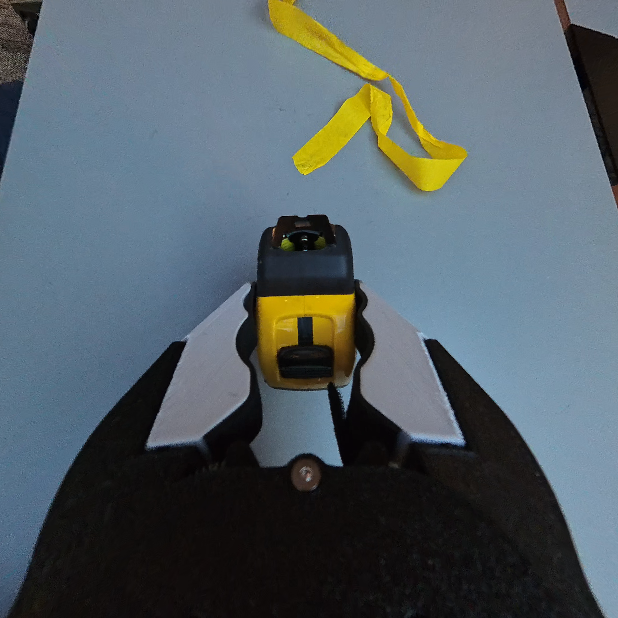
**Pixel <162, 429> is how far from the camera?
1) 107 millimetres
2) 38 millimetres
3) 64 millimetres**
3) 64 millimetres

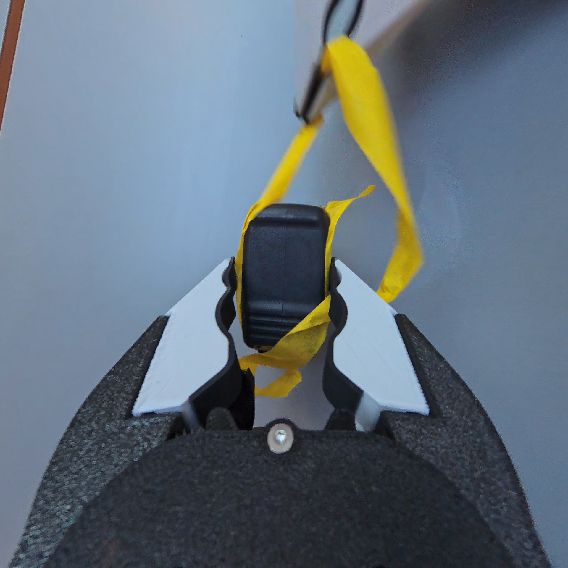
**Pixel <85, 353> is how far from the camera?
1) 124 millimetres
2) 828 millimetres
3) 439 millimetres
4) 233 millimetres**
4) 233 millimetres

